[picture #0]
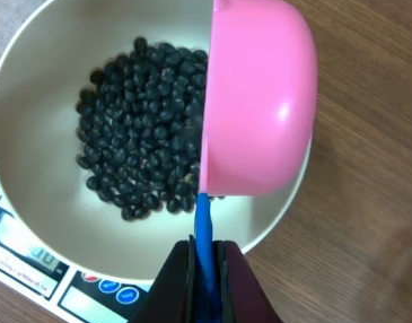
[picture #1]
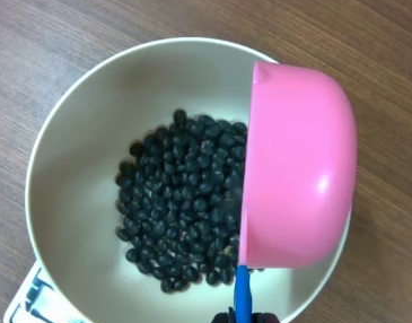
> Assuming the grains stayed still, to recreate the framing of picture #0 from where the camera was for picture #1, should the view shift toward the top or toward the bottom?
toward the bottom
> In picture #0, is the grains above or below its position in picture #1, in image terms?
above
